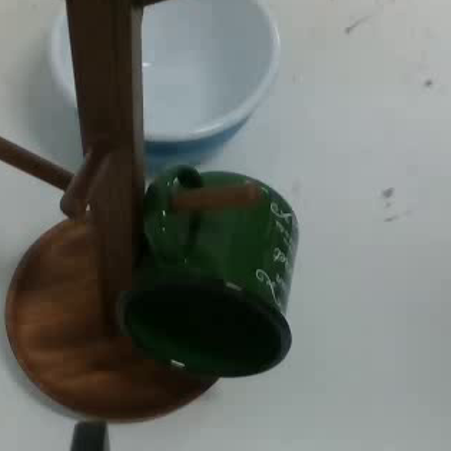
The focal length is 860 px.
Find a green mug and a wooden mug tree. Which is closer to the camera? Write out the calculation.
Green mug: at (204, 307), depth ≈ 47.8 cm
Wooden mug tree: at (73, 275), depth ≈ 54.0 cm
Compare the depths: 47.8 < 54.0
Answer: green mug
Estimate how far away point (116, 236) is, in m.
0.43
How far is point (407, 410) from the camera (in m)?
0.53
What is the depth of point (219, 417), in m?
0.52
